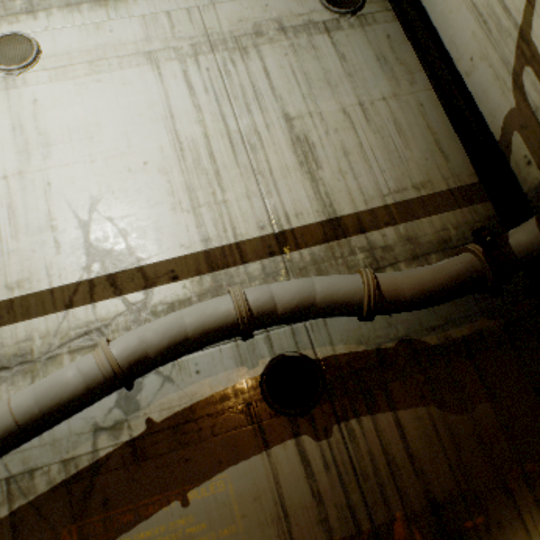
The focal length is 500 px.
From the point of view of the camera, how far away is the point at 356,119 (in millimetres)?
8151

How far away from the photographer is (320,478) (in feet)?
19.8

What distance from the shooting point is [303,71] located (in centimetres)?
850

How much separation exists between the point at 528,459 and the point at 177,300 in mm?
5040

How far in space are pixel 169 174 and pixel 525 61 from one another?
5173 mm

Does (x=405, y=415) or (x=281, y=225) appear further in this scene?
(x=281, y=225)

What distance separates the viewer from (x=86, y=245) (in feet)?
23.4

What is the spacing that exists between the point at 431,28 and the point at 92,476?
8.40 metres

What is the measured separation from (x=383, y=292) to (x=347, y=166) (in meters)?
2.81

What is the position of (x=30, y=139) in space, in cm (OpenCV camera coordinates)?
(-359, -195, 775)

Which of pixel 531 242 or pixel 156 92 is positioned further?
pixel 156 92

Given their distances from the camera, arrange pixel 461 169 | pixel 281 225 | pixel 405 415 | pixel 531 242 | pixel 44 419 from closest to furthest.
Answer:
pixel 44 419
pixel 531 242
pixel 405 415
pixel 281 225
pixel 461 169

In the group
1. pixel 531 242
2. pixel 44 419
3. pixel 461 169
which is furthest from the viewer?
pixel 461 169

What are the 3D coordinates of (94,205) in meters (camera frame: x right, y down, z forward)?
(-2.52, -0.92, 7.37)

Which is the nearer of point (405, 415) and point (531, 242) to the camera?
point (531, 242)

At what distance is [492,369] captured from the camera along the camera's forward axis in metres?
6.64

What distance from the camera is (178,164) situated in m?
7.69

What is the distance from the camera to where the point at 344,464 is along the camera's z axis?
6113 millimetres

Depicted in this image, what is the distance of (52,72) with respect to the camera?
8252mm

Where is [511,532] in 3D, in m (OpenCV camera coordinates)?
(2.94, 3.21, 5.87)

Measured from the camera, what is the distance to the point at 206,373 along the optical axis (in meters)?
6.49

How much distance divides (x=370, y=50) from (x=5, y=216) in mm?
6457

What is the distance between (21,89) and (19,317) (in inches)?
149
